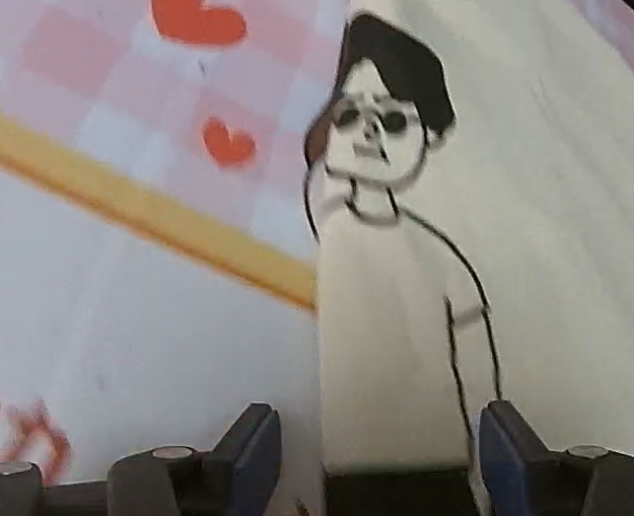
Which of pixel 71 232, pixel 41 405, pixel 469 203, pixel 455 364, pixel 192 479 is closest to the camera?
pixel 192 479

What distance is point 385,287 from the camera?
0.19m

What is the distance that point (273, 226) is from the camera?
0.20 meters

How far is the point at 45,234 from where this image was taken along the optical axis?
162 millimetres

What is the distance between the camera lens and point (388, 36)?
221 mm

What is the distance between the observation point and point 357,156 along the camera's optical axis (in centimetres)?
20.6

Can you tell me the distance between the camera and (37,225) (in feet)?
0.53

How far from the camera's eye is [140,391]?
0.513ft

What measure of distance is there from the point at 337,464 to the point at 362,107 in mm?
101

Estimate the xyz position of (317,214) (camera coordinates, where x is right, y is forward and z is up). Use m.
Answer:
(0.000, 0.203, 0.012)

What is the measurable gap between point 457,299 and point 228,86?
0.302ft

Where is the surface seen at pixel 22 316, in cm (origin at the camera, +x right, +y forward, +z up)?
(-6.4, 15.0, -1.3)

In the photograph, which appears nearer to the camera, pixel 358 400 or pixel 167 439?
pixel 167 439

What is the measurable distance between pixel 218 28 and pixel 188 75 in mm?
25

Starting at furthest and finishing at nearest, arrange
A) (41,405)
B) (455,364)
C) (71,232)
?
(455,364), (71,232), (41,405)

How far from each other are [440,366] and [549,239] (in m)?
0.07

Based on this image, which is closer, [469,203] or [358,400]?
[358,400]

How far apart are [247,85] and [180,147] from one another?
0.04m

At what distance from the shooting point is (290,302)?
0.620 feet

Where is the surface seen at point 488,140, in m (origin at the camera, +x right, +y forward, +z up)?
(0.054, 0.228, 0.037)

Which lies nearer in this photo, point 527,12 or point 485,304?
point 485,304

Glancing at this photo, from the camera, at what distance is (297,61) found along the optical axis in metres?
0.24

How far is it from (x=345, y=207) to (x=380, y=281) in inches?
0.89
